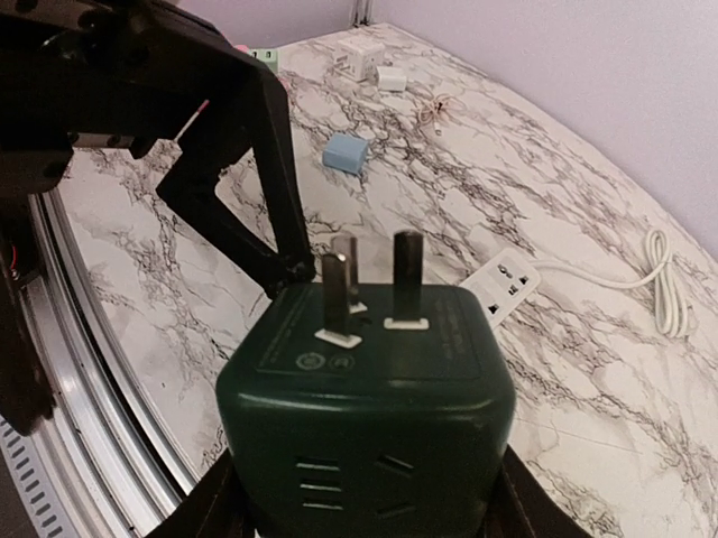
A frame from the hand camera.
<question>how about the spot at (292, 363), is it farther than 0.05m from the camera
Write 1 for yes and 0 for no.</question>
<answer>1</answer>
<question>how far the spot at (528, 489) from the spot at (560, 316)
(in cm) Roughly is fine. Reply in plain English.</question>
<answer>The direct distance between the spot at (528, 489) and the spot at (560, 316) works out to 34cm.</answer>
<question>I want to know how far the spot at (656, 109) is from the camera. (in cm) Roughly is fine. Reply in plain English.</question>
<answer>The depth of the spot at (656, 109) is 44cm.</answer>
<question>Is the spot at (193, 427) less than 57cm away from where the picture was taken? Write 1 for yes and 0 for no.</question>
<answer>1</answer>
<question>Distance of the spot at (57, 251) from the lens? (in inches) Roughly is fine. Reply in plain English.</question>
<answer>In camera coordinates, the spot at (57, 251) has a depth of 13in.</answer>
